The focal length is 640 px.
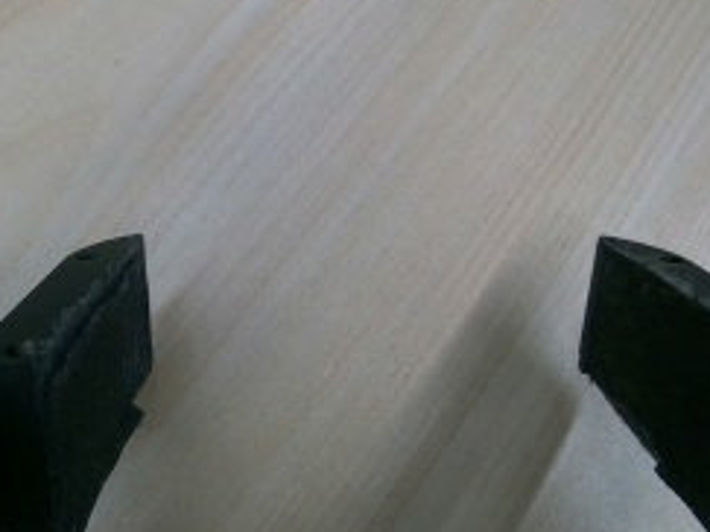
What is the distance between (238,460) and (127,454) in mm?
18

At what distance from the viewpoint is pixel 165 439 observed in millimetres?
104

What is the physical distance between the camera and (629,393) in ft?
0.290

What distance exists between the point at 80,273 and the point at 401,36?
0.284 ft

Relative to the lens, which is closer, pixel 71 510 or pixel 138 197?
pixel 71 510

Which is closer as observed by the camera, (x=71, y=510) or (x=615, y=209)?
(x=71, y=510)

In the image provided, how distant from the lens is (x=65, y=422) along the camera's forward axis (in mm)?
66

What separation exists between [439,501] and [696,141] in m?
0.088

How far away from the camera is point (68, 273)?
76mm

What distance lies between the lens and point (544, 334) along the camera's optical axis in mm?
116

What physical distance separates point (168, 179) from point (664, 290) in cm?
8.4

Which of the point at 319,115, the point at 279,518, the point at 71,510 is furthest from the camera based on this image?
the point at 319,115

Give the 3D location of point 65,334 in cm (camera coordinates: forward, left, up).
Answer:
(6.6, 3.1, -0.7)

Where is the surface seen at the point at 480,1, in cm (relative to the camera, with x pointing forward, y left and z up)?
(13.7, -2.7, 5.8)

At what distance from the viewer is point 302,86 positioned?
0.126 metres

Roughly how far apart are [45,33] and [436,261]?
92mm

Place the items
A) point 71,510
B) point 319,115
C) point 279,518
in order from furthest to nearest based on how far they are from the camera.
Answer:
1. point 319,115
2. point 279,518
3. point 71,510

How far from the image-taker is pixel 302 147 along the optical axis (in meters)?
0.122

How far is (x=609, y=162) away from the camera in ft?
0.420

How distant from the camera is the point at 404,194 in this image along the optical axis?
12.2 cm

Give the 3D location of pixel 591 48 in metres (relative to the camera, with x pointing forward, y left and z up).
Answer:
(0.136, -0.050, 0.047)

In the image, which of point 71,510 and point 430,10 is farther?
point 430,10

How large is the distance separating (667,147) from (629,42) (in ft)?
0.084
